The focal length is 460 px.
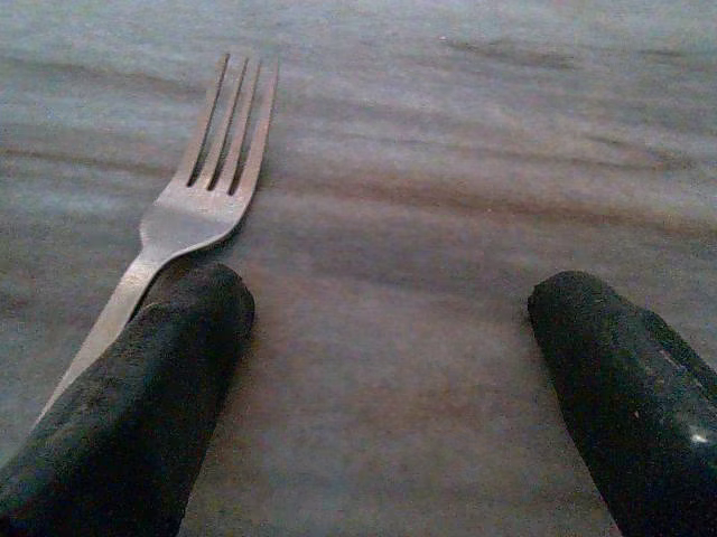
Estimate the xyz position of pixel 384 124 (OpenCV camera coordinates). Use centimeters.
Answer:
(0.8, -4.0, 13.1)

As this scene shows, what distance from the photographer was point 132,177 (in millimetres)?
116

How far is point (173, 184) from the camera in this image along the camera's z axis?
11.4cm

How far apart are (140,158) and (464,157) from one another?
0.287 ft

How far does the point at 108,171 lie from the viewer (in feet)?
0.384

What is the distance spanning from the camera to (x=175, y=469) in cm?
6.6

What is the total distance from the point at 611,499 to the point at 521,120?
0.341 feet

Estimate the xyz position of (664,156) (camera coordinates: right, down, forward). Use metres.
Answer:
(0.088, -0.031, 0.129)

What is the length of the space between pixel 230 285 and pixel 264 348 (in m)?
0.015

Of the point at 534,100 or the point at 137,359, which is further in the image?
the point at 534,100

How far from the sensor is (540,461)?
8.2cm

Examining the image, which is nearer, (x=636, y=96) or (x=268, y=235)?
(x=268, y=235)

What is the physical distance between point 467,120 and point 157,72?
9.7 centimetres

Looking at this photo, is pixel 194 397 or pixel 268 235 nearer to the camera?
pixel 194 397

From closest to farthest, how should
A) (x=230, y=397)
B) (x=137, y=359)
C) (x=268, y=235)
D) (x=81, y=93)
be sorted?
(x=137, y=359) < (x=230, y=397) < (x=268, y=235) < (x=81, y=93)

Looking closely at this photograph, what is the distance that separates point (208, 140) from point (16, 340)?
67mm

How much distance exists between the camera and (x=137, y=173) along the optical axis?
4.59 inches

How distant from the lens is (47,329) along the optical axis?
9.2 centimetres

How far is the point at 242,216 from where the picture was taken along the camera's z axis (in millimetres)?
110

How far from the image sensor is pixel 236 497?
78mm

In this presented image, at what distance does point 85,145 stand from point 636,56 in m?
0.177

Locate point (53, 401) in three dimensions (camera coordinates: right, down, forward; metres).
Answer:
(-0.056, 0.025, 0.083)

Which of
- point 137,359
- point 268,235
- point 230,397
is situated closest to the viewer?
point 137,359
